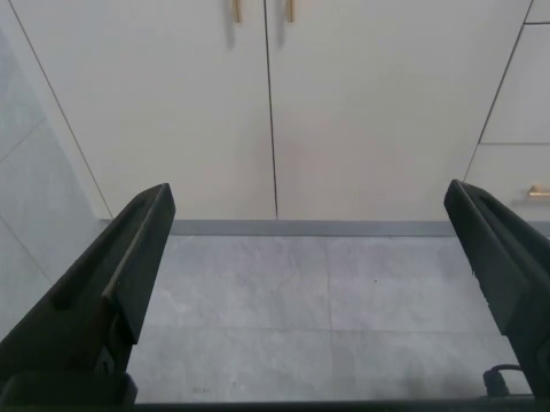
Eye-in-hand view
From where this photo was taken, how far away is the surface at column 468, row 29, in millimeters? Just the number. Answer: 611
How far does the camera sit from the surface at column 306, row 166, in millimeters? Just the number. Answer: 831
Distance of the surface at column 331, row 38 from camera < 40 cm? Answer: No
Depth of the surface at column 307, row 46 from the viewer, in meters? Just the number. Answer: 0.644
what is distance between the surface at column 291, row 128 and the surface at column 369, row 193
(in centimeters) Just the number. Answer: 25.8
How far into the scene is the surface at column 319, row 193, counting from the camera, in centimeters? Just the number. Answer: 88.7
